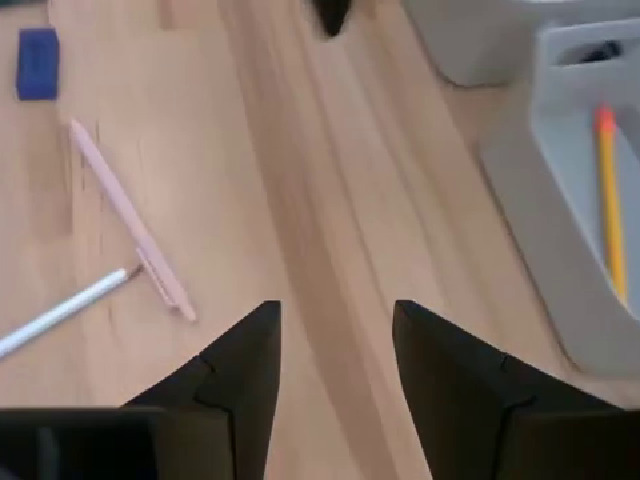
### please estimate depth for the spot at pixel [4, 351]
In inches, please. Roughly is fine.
~8 in.

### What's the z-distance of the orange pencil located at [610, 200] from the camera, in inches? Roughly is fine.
~12 in.

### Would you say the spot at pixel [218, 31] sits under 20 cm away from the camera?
Nope.

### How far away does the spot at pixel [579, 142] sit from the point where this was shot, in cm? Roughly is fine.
~32 cm.

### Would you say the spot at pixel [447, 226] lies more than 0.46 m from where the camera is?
Nope.

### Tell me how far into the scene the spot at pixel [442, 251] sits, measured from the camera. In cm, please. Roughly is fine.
~27 cm.

